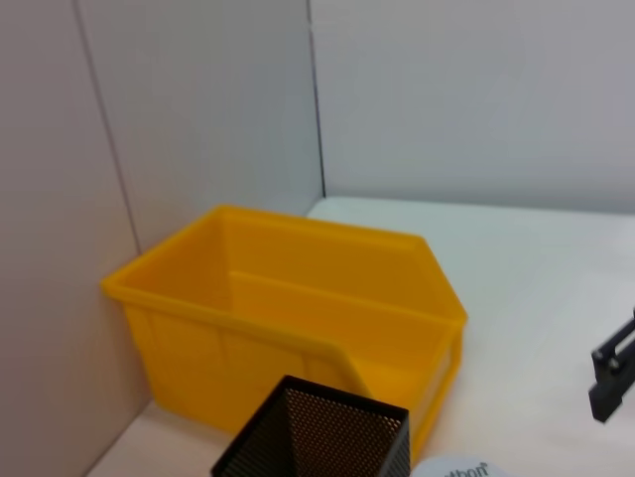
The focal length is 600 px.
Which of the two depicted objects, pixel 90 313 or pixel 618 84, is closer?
pixel 90 313

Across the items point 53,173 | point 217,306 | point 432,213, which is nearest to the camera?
point 53,173

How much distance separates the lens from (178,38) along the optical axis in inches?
18.89

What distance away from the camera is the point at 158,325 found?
1.354ft

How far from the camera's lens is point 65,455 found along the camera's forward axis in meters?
0.40

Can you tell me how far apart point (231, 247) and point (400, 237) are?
0.16 m

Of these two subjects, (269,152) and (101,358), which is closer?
(101,358)

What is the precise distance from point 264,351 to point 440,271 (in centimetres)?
14.8

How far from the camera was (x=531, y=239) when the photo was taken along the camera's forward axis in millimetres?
667

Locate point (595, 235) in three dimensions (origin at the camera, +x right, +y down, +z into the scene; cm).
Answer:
(31.1, -0.6, 66.7)

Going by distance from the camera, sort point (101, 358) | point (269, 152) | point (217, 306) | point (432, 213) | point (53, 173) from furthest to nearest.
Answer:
1. point (432, 213)
2. point (269, 152)
3. point (217, 306)
4. point (101, 358)
5. point (53, 173)

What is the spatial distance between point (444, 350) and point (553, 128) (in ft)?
1.36

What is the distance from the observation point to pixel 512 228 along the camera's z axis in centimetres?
69.7

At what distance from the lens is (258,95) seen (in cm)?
62.2

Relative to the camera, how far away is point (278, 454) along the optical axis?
328 mm

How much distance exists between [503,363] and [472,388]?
1.59 inches

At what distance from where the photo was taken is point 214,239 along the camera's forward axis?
0.51 meters

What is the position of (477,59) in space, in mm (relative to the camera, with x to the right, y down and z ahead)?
(193, -210, 705)

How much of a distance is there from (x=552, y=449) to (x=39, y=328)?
340 millimetres

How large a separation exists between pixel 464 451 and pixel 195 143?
1.051 feet

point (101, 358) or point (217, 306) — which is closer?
point (101, 358)

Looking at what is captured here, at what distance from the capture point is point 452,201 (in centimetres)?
79.5

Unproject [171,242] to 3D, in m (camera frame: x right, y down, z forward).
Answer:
(-0.107, 0.002, 0.466)
